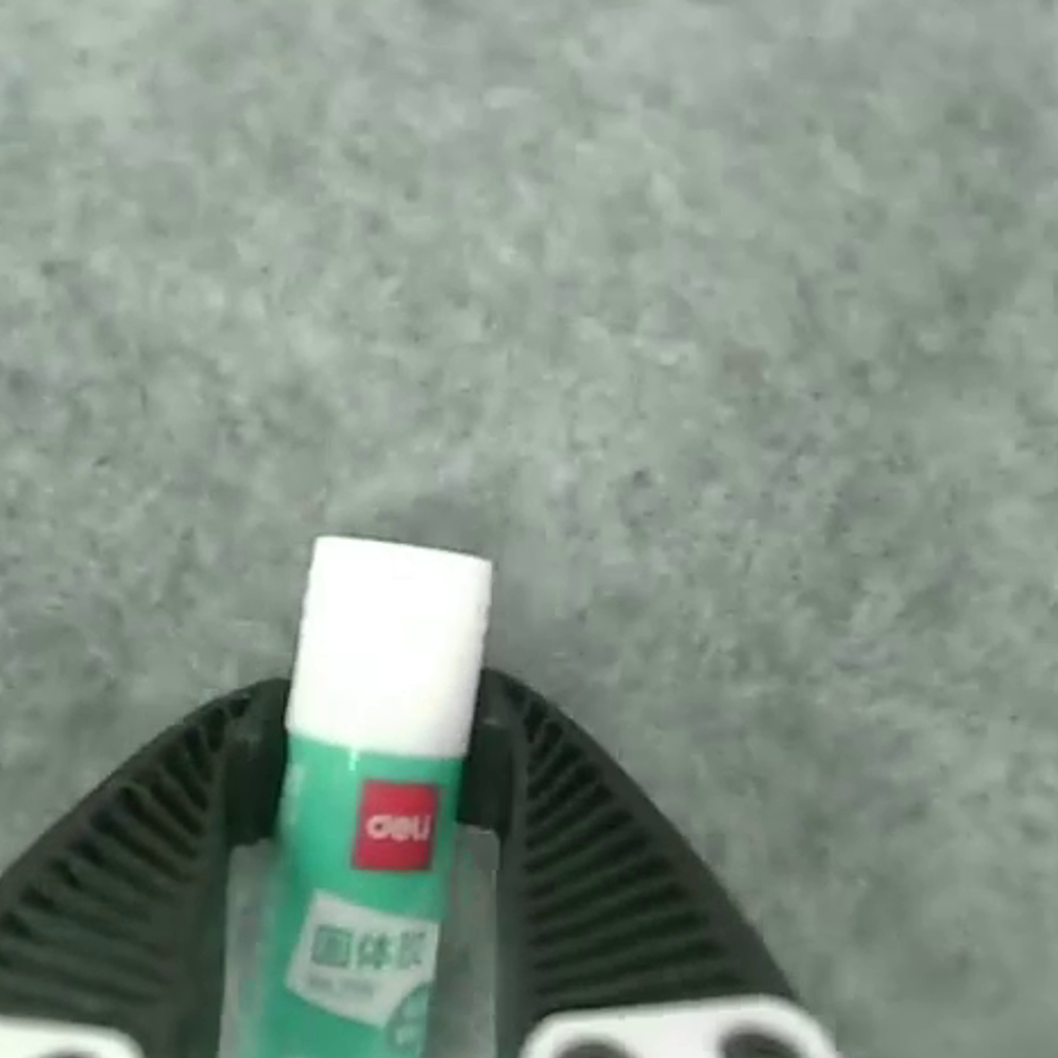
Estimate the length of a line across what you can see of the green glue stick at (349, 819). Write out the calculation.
Actual size ≈ 1.8 cm
Edge pixels: (281, 809), (454, 836)
Apparent size = √((454 - 281)² + (836 - 809)²) = 175 px
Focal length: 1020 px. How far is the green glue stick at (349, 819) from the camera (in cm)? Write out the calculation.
Depth = focal length × actual size / apparent size = 1020 × 1.8 / 175 = 10.5 cm
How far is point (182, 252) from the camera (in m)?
0.12
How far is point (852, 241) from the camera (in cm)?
13.2
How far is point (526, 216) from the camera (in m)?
0.13
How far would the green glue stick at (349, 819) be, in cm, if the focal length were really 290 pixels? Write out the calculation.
Depth = focal length × actual size / apparent size = 290 × 1.8 / 175 = 3.0 cm
